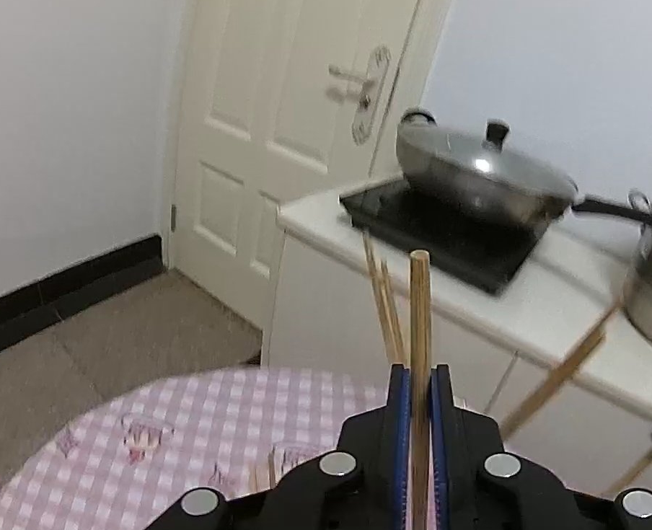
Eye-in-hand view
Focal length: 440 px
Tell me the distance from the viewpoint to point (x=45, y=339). 133.9 centimetres
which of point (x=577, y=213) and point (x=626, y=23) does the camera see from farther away point (x=626, y=23)
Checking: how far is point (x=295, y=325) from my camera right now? 72.5 centimetres
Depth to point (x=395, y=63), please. 98.9 centimetres
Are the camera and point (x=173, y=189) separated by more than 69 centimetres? yes
